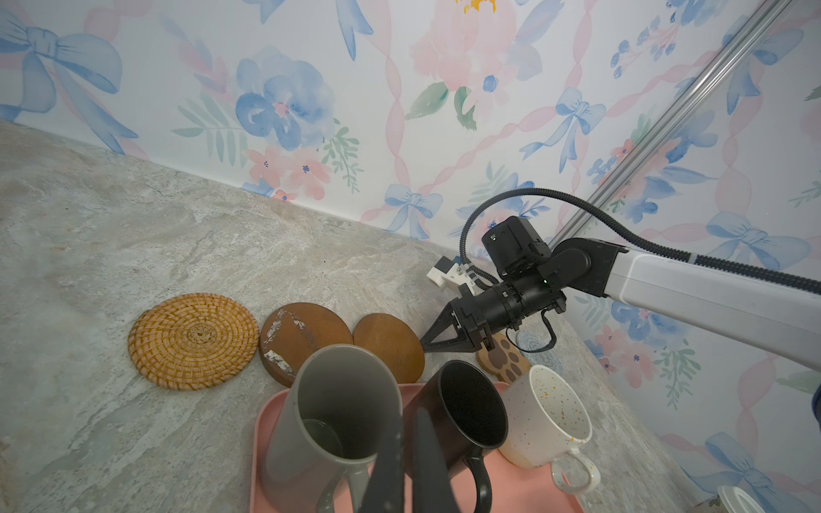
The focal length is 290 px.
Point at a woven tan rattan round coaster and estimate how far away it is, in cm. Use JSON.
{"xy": [192, 340], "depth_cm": 28.4}
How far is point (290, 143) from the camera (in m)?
0.506
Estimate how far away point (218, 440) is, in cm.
24.4
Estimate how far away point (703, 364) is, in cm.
59.2
